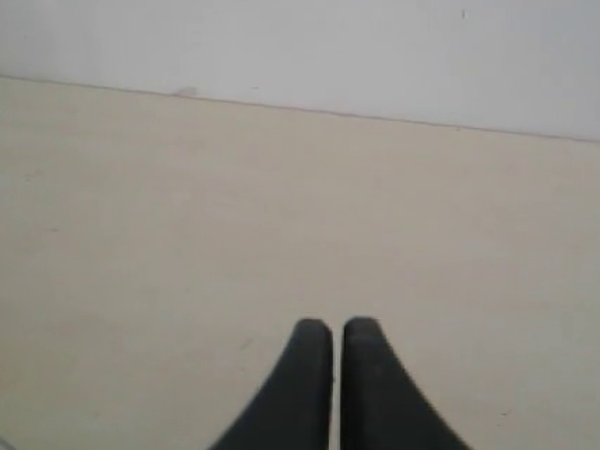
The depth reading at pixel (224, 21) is 51 cm.
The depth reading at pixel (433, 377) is 39 cm.
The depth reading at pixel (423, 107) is 54 cm.
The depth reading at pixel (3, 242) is 47 cm.
